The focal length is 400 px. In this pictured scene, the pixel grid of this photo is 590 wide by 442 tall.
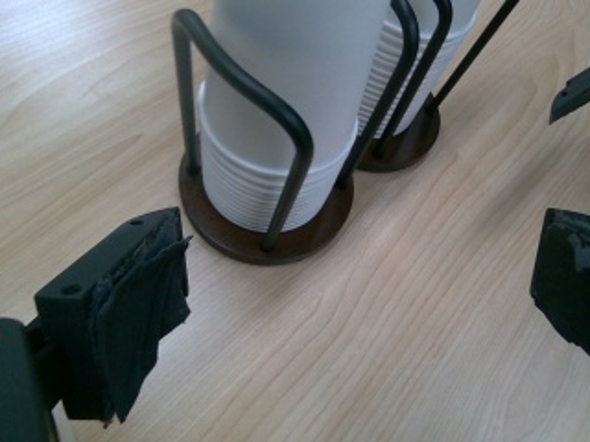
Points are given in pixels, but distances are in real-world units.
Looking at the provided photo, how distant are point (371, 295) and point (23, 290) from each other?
18.6cm

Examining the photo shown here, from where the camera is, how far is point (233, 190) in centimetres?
20.0

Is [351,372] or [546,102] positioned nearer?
[351,372]

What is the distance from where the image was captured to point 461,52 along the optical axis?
34.9 centimetres

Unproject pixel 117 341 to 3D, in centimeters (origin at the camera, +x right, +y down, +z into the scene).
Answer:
(-3.1, 2.1, 7.2)

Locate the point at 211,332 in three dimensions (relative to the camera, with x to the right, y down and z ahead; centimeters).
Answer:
(-4.4, 5.9, 21.4)

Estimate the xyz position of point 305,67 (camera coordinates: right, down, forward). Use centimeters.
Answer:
(0.4, -5.1, 13.4)

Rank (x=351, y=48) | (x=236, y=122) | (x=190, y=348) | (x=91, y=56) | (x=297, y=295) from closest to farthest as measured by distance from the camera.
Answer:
(x=351, y=48) → (x=236, y=122) → (x=190, y=348) → (x=297, y=295) → (x=91, y=56)

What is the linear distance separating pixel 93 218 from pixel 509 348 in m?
0.257

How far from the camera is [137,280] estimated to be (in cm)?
7.8

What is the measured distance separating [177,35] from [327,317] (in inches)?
6.22

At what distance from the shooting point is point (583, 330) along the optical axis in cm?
7.7

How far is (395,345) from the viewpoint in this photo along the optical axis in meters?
0.226

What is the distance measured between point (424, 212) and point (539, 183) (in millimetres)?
106

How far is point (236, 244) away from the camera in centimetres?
22.5

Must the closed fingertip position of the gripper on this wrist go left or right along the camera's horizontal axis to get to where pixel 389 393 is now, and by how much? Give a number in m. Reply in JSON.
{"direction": "right", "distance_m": 0.035}

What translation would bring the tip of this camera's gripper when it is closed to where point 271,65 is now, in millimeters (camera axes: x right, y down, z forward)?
(-24, -54, 24)

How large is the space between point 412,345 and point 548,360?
0.090 meters

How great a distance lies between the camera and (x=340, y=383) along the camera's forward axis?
212 millimetres

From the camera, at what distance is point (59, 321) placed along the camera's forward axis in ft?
0.212

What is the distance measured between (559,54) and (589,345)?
0.405 meters

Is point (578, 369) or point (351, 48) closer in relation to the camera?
point (351, 48)

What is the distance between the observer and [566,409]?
0.735 feet

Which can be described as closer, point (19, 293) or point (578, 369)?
point (19, 293)

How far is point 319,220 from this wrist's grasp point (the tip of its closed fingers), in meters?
0.130

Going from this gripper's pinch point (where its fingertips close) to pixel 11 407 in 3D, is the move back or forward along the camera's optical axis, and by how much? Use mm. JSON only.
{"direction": "back", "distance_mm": 60}

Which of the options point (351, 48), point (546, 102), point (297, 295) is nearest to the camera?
point (351, 48)
